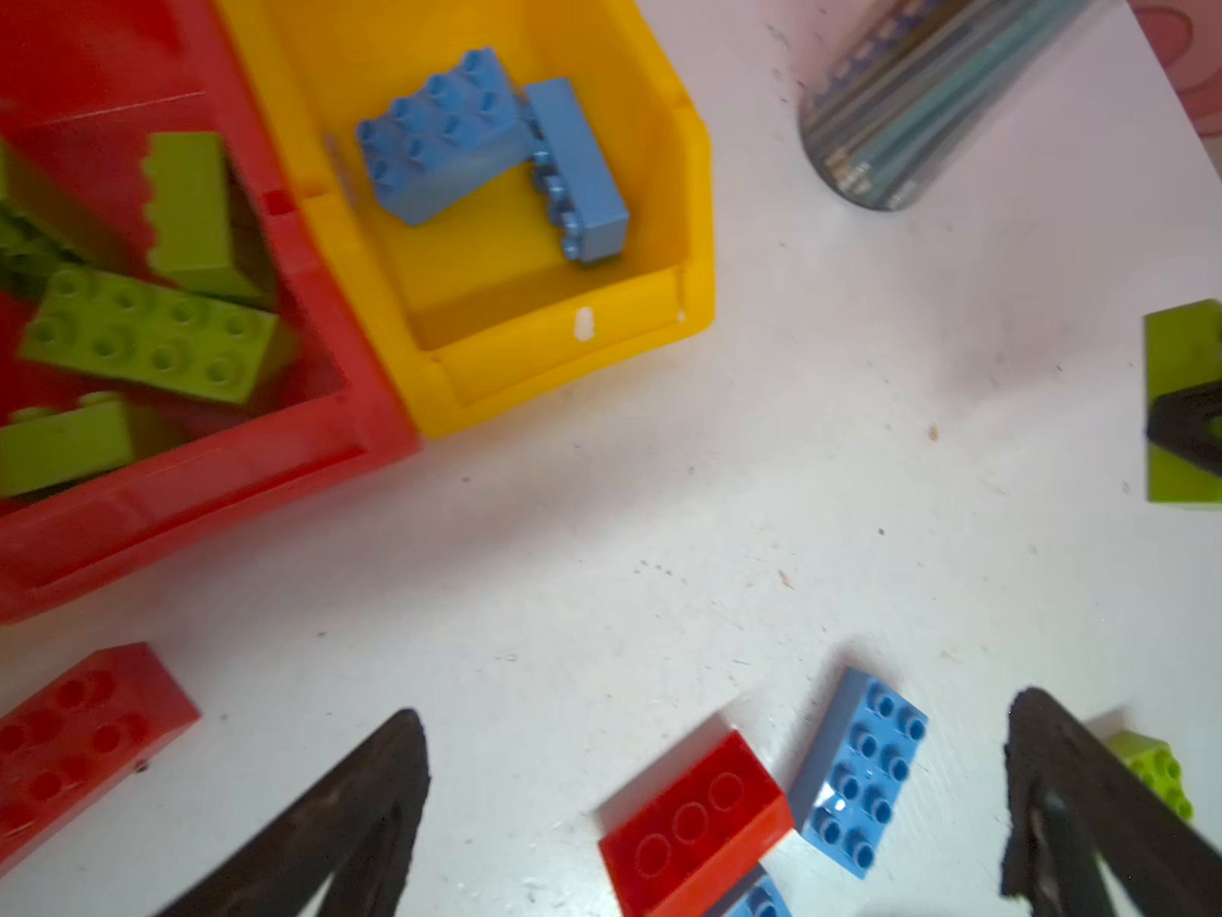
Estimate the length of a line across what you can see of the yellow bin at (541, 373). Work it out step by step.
True size ≈ 12.1 cm
Opposite edges: (307, 228), (677, 76)
Size in the image = √((677 − 307)² + (228 − 76)²) = 400 px
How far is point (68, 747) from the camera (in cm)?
15.0
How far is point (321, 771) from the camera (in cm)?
17.9
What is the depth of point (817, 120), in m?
0.266
